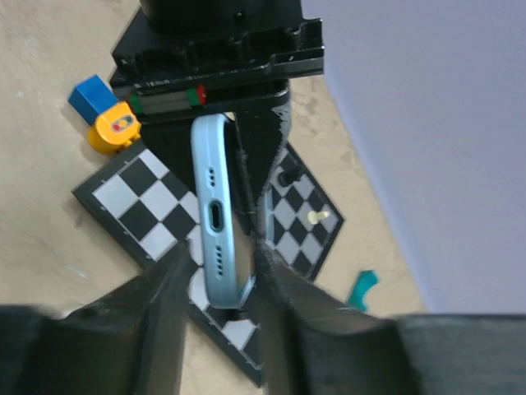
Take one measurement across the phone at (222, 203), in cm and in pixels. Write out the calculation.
True size ≈ 7.3 cm
Edge pixels: (214, 114), (233, 307)
Apparent size = √((233 − 214)² + (307 − 114)²) = 194 px
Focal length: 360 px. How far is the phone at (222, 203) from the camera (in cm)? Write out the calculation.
Depth = focal length × true size ÷ apparent size = 360 × 7.3 ÷ 194 = 13.5 cm
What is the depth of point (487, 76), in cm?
55.8
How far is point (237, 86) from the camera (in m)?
0.129
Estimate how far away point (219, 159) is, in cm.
12.8
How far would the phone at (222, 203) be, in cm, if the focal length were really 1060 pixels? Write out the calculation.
Depth = focal length × true size ÷ apparent size = 1060 × 7.3 ÷ 194 = 39.9 cm
